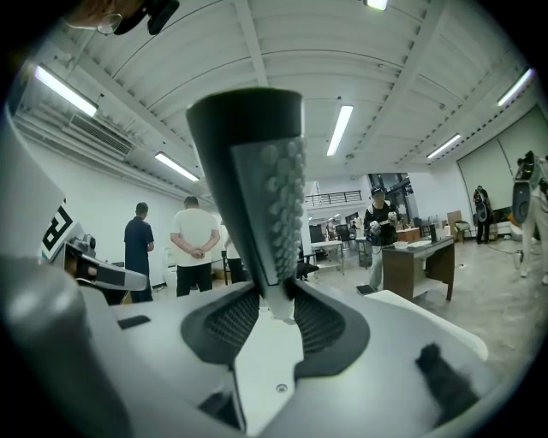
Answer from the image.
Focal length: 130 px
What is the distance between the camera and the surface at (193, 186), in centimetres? 371.1 cm
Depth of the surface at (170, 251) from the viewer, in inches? 113.8 in
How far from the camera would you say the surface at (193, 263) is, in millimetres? 1259 mm
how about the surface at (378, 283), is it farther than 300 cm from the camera no
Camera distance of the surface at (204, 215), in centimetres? 149.4 cm
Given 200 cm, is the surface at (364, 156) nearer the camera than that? no
